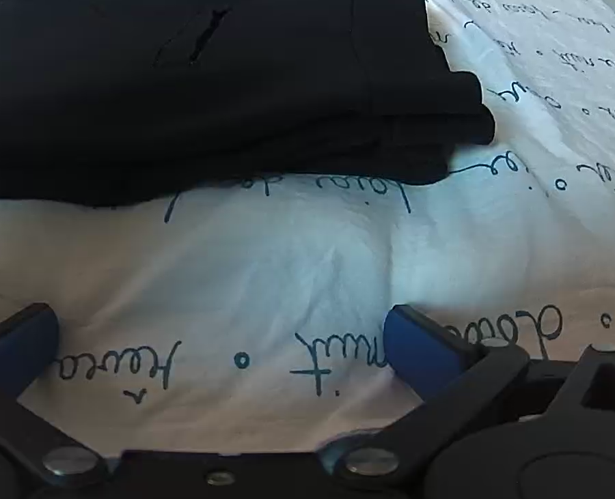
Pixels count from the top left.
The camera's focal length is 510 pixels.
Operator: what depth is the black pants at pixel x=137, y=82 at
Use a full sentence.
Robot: From where the picture was taken, the black pants at pixel x=137, y=82 is about 6.2 inches away.
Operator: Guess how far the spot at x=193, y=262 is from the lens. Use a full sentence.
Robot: In camera coordinates, the spot at x=193, y=262 has a depth of 5.7 inches.
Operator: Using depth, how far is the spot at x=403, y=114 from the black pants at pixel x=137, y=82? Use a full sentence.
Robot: The spot at x=403, y=114 and the black pants at pixel x=137, y=82 sit about 3.5 inches from each other.
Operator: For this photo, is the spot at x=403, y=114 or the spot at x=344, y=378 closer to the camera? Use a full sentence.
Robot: From the camera's viewpoint, the closer of the spot at x=403, y=114 and the spot at x=344, y=378 is the spot at x=344, y=378.
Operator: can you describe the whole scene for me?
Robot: a dark folded piece of clothing is lying on a white fabric surface covered in cursive-style writing. the writing appears upside down from this view. a black gripper with blue fingertips reaches in from the bottom edge.
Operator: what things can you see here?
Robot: a folded black garment, a white cloth with writing on it, and part of a gripper with blue-tipped fingers.
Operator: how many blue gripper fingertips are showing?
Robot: two
